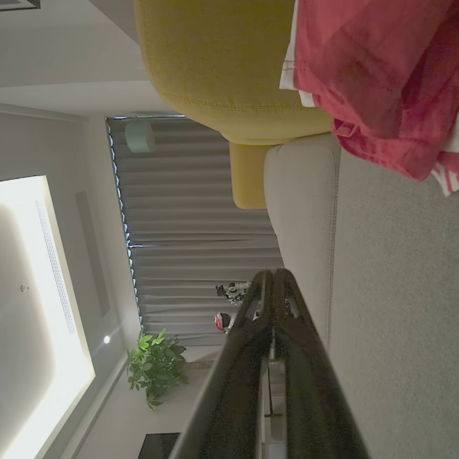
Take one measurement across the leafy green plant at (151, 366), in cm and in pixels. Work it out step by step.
Actual size ≈ 67.4 cm
Edges: (130, 384), (178, 345)
Size in pixels = √((178 - 130)² + (384 - 345)²) = 62 px
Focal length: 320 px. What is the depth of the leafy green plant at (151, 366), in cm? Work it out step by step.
Depth = focal length × actual size / size in pixels = 320 × 67.4 / 62 = 347.9 cm
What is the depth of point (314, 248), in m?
0.694
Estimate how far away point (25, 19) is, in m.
1.451
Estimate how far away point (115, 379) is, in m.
3.724
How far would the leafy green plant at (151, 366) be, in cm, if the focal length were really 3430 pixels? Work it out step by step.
Depth = focal length × actual size / size in pixels = 3430 × 67.4 / 62 = 3728.7 cm
